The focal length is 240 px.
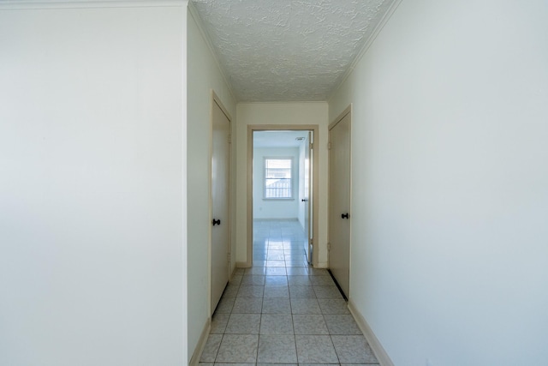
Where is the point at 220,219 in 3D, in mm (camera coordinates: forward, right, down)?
(2436, -544, 366)

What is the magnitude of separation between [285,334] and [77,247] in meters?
1.62

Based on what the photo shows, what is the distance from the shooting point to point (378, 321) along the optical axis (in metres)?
1.71

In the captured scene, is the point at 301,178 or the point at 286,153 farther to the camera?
the point at 286,153

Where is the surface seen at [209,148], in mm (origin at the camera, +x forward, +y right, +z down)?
(1979, -534, -283)

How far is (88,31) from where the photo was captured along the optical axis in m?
1.47

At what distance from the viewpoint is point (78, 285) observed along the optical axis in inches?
58.4

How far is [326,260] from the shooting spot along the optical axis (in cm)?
344

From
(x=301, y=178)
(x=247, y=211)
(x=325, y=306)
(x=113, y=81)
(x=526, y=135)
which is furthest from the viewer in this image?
(x=301, y=178)

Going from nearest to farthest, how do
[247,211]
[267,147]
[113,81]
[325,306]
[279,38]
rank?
[113,81], [279,38], [325,306], [247,211], [267,147]

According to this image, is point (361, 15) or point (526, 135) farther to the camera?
point (361, 15)

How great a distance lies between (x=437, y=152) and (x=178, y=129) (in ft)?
4.62

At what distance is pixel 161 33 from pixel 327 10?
1.05 metres

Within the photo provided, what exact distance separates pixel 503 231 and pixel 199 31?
1.98m

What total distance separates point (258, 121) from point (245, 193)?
1.05 meters

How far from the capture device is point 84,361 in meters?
1.49

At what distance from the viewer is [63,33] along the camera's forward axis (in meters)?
1.47

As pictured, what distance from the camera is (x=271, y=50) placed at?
202 cm

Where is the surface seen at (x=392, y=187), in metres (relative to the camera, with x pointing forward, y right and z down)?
(1.52, 0.75, 0.03)

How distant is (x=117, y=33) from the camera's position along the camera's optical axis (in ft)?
4.83

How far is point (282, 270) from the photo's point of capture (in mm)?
3340

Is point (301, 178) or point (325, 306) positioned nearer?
point (325, 306)

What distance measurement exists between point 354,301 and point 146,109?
231 centimetres
